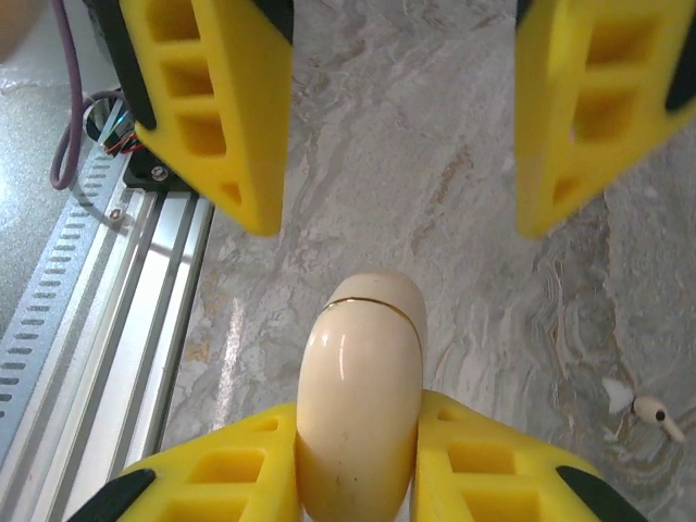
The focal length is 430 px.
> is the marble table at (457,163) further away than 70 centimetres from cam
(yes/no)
no
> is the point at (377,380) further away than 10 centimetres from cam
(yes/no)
no
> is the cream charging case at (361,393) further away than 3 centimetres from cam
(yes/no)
yes
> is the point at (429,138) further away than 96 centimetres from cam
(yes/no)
no
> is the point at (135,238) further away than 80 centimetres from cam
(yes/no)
no
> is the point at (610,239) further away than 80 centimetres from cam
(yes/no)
no
